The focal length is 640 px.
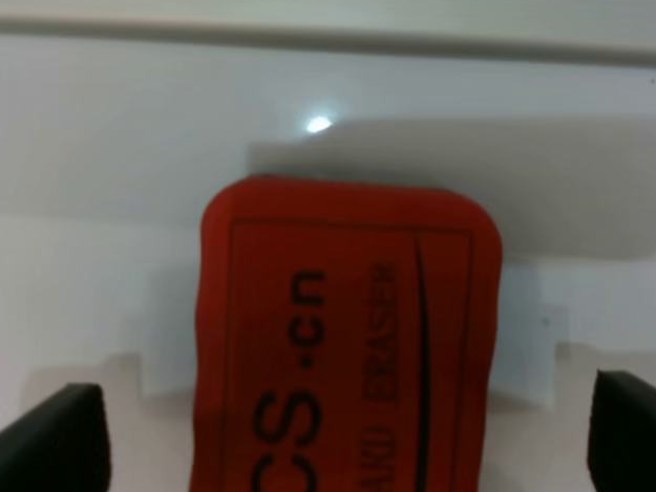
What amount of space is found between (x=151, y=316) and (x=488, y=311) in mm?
79

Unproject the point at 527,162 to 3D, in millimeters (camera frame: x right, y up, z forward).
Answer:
(48, 20, 154)

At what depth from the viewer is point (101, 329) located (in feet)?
0.51

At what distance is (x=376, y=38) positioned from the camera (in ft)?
0.49

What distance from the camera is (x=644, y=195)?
156mm

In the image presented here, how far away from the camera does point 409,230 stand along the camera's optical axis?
0.13 metres

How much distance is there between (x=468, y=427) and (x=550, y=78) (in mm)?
82

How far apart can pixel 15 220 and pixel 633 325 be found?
15.1 cm

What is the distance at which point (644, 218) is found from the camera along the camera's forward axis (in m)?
0.16

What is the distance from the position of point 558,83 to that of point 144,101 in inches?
3.80

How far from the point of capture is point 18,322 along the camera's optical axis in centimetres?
15.3

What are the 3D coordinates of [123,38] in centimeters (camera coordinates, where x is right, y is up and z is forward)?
(-4.6, 4.7, 14.6)

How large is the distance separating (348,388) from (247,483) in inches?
1.11

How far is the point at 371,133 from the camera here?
152mm

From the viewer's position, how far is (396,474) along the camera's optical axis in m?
0.13

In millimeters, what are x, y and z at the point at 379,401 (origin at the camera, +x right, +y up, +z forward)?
(10, -32, 130)

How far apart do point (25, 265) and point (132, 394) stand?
0.04m

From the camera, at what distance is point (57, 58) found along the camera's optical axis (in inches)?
5.75
